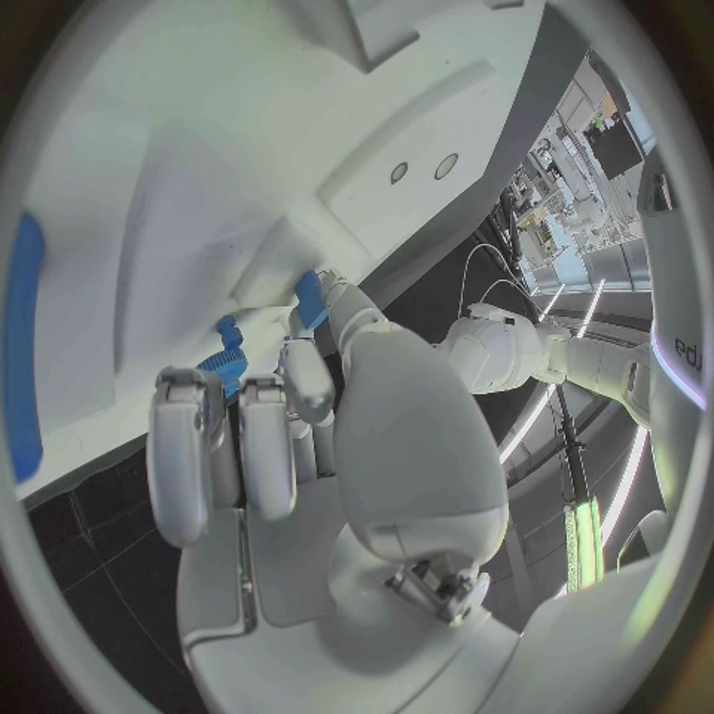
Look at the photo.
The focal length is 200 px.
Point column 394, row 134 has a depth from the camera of 7 centimeters.
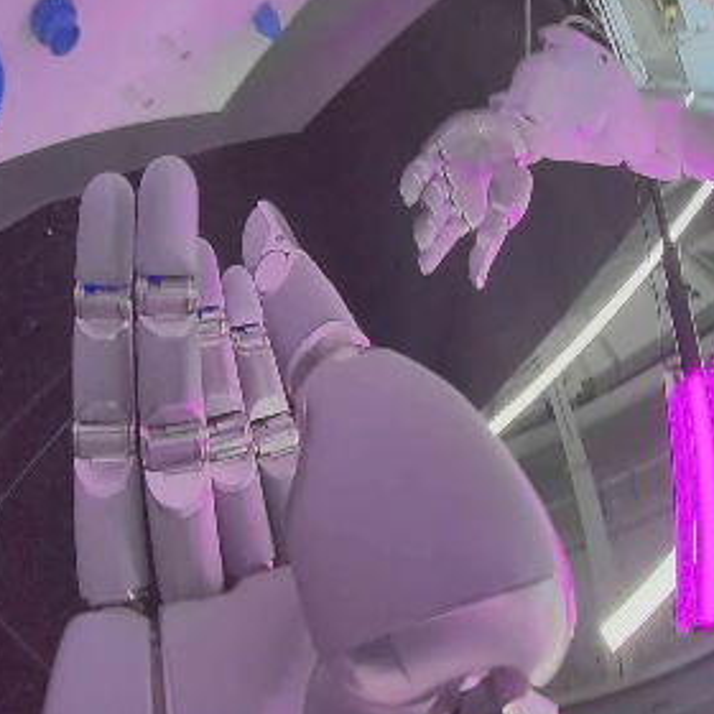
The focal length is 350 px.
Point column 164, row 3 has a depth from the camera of 15 centimeters.
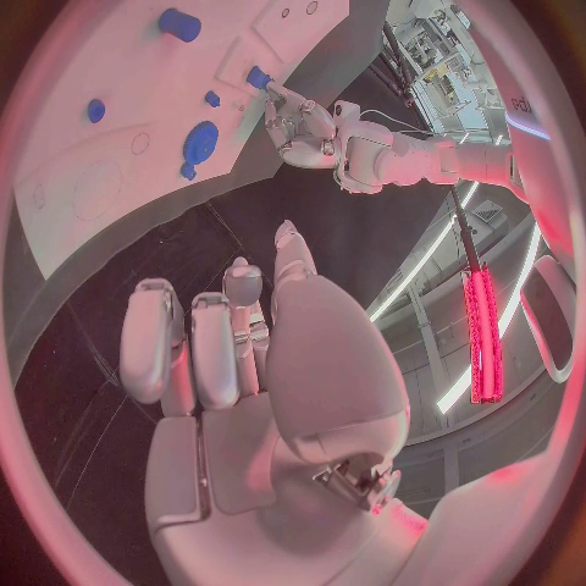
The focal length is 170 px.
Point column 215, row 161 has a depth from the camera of 27 centimeters.
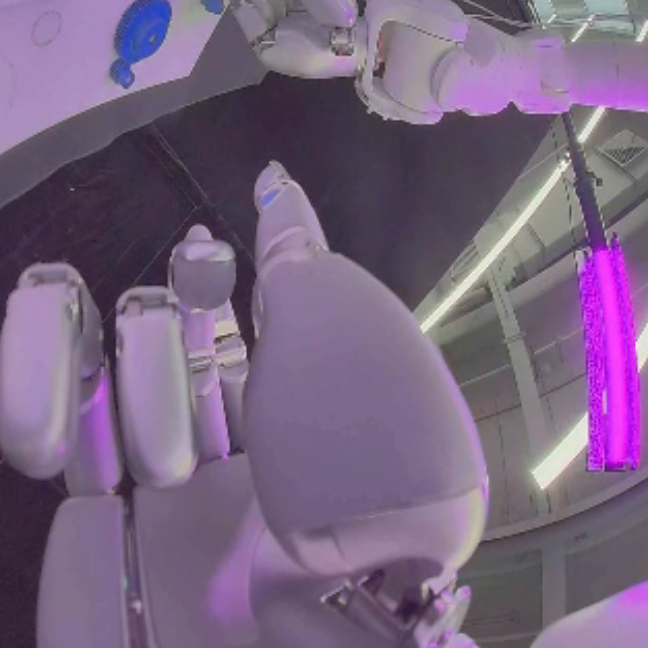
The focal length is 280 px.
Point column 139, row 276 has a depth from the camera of 67 centimeters.
